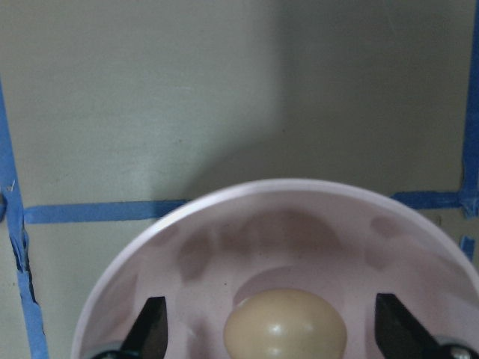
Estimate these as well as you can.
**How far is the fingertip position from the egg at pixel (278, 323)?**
1.0 cm

